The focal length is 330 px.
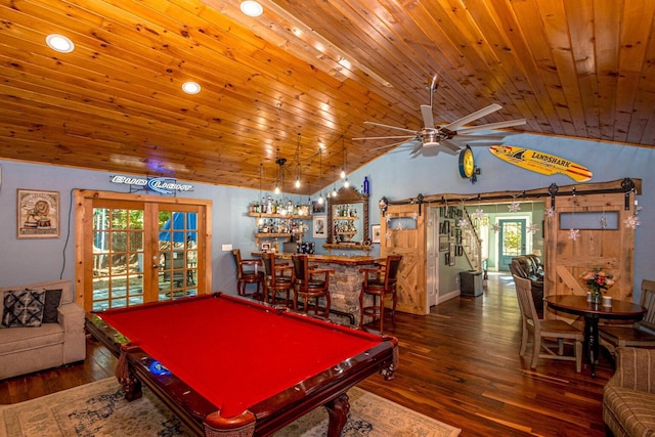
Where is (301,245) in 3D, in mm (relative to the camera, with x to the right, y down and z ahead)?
(-591, 603, 7367)

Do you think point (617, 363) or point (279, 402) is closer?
point (279, 402)

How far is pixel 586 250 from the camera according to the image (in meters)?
4.57

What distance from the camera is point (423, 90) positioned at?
12.6 ft

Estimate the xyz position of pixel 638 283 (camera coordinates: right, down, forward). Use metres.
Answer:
(4.06, 0.86, 4.25)

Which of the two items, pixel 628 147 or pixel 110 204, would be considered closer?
pixel 628 147

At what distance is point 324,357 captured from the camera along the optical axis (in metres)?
1.97

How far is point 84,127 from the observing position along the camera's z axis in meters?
3.90

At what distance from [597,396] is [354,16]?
161 inches

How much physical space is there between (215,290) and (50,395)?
11.1 feet

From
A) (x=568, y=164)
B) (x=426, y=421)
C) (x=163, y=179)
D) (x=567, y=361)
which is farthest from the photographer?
(x=163, y=179)

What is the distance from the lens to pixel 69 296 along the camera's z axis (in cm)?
421

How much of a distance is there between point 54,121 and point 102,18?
1753 millimetres

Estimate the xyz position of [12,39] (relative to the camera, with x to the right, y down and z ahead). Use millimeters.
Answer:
(-2547, -1450, 2633)

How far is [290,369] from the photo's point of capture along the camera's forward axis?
180 centimetres

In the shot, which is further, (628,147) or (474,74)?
(628,147)

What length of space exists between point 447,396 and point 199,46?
4076mm

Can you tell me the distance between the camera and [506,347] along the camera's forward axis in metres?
4.41

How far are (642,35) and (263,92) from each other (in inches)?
131

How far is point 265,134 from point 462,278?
5.94 m

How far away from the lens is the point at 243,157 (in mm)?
5598

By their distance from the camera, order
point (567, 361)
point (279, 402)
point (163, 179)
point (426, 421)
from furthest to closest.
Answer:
point (163, 179)
point (567, 361)
point (426, 421)
point (279, 402)

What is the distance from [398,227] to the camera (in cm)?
652
